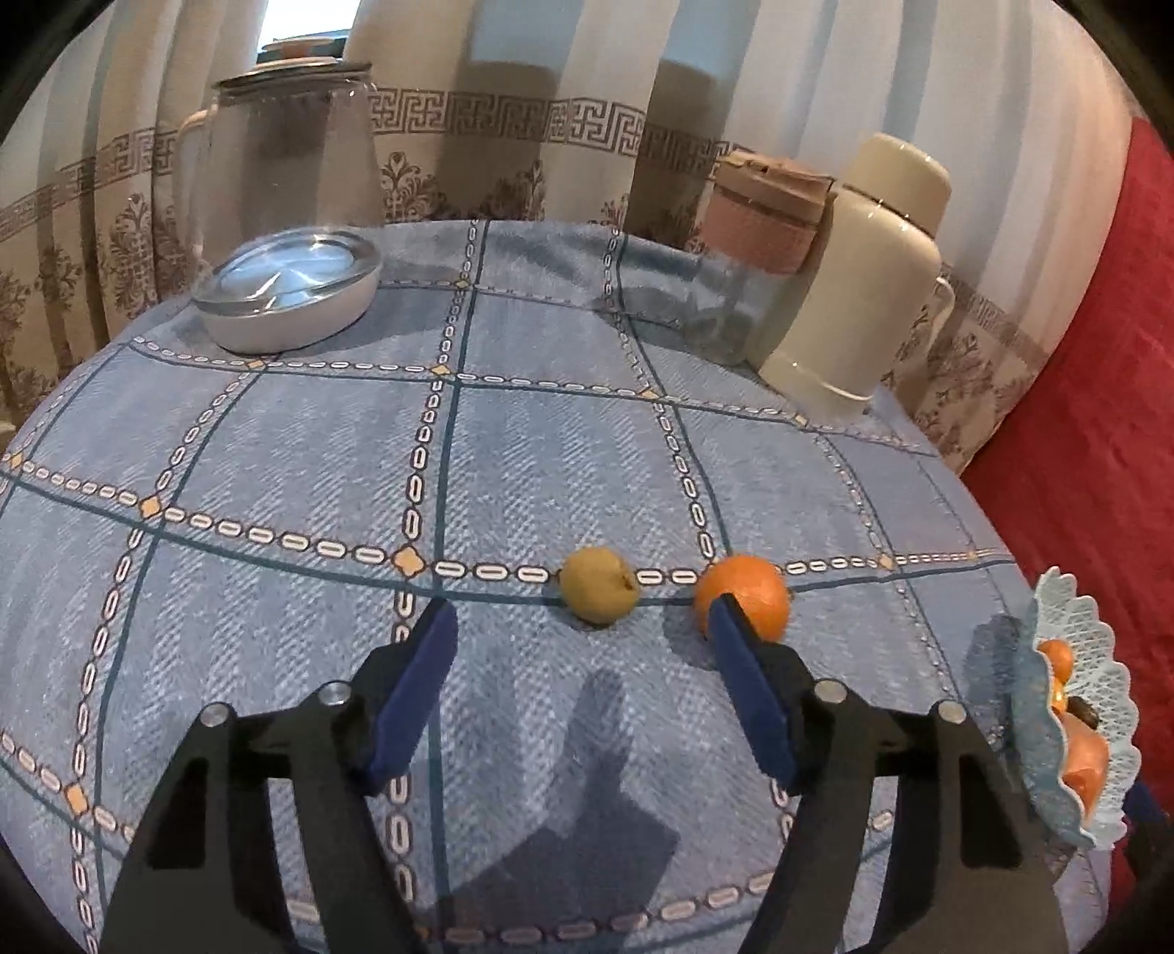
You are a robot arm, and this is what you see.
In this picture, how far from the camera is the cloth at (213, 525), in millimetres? 138 mm
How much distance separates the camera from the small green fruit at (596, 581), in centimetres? 15.3 cm
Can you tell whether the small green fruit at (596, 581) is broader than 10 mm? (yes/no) Yes
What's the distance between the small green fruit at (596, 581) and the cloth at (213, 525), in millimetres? 156 mm
